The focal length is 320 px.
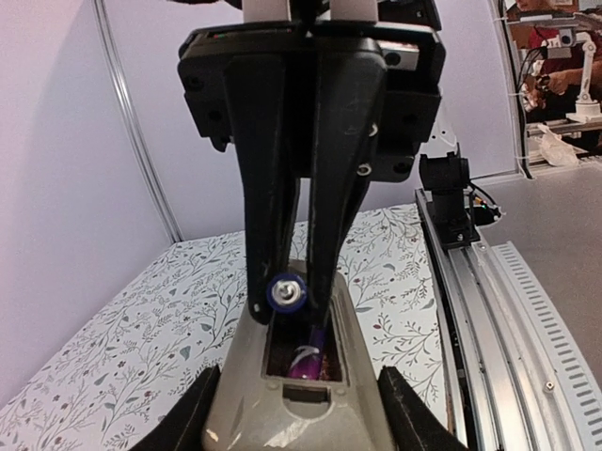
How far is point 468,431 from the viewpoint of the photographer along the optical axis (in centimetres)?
21.5

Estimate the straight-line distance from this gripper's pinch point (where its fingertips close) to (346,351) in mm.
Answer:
18

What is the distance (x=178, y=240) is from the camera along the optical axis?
0.98 meters

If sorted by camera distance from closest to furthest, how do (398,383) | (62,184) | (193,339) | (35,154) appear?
(398,383)
(193,339)
(35,154)
(62,184)

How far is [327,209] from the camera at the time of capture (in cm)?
8.2

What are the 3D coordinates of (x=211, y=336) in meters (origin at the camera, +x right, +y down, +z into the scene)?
(-0.133, 0.177, 0.457)

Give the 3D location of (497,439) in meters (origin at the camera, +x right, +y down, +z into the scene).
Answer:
(0.171, 0.188, 0.195)

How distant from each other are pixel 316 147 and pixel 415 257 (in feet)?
1.52

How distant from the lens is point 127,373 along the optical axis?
0.41 m

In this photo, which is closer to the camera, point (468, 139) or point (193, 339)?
point (193, 339)

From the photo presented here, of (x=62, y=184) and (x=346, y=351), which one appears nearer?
(x=346, y=351)

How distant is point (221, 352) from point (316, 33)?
0.42m

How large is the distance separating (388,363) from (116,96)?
38.15 inches

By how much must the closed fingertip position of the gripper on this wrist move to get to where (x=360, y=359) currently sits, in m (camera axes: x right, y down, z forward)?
(0.019, -0.008, 0.001)

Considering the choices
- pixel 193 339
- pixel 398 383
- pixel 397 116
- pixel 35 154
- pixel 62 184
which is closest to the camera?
pixel 398 383

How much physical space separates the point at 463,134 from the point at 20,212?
1022 millimetres

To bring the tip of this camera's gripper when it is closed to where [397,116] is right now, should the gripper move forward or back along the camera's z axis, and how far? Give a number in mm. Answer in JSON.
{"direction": "forward", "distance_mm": 24}

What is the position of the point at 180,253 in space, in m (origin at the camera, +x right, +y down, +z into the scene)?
(-0.327, 0.089, 0.844)

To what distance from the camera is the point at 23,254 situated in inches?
19.46

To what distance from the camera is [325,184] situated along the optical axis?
0.08 m

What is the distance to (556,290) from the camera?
312mm

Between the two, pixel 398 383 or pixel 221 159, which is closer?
pixel 398 383

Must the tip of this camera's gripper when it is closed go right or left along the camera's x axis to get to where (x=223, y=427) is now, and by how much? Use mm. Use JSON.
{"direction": "left", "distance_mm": 18}

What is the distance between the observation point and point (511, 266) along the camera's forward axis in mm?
391

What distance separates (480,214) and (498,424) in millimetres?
430

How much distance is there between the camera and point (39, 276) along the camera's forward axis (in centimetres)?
52.2

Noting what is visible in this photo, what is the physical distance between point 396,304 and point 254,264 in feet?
1.23
